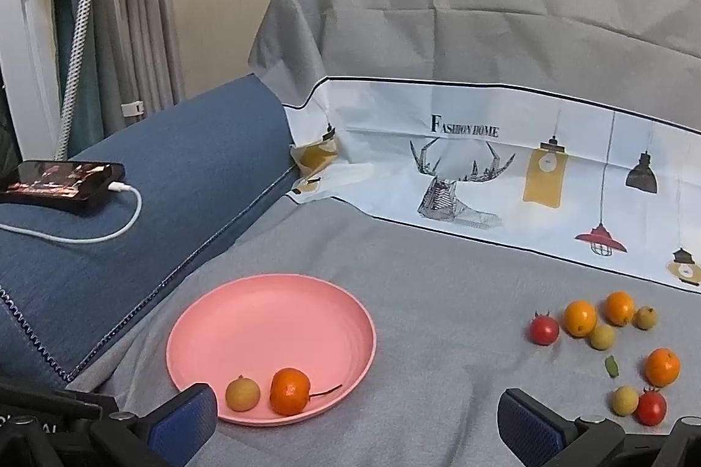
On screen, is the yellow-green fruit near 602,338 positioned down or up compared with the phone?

Down.

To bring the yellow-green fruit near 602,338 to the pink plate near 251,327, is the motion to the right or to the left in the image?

Left.

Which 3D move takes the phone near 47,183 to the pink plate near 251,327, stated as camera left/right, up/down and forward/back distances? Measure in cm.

Right 20.5 cm / down 14.6 cm / forward 7.8 cm.

